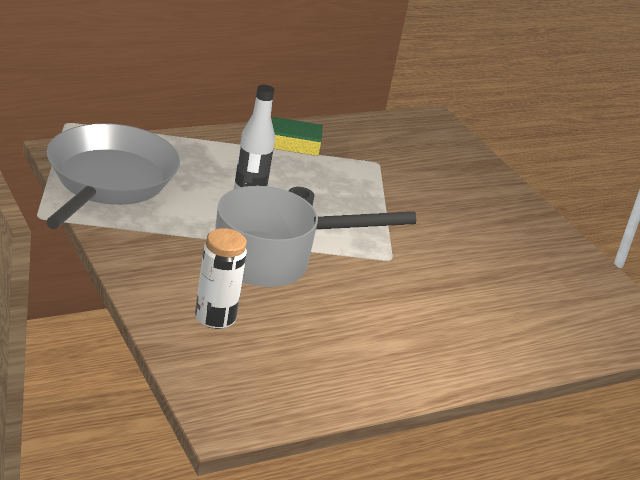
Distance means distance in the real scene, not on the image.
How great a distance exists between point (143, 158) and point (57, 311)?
27.70 inches

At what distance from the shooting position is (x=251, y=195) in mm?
2184

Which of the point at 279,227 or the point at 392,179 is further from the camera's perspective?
the point at 392,179

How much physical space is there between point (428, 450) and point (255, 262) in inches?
34.66

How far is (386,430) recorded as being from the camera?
6.144ft

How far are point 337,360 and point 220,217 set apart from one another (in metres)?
0.317

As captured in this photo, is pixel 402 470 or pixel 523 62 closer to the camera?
pixel 402 470

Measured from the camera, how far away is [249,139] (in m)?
2.221

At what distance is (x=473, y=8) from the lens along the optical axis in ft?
16.445

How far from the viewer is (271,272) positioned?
208.1 centimetres

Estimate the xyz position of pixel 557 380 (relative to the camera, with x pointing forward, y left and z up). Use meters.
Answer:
(2.014, -0.380, -0.225)

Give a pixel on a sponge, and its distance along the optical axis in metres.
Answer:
(297, 136), 2.478 metres

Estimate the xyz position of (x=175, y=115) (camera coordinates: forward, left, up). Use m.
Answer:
(2.777, 0.319, 0.275)

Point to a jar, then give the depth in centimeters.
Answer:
(220, 278), 192.2 centimeters

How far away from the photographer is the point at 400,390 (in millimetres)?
1928

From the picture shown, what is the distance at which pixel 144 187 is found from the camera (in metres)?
2.211

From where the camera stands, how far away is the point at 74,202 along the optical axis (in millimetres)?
2107

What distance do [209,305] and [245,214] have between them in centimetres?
29.2

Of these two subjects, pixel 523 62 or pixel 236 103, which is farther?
pixel 523 62
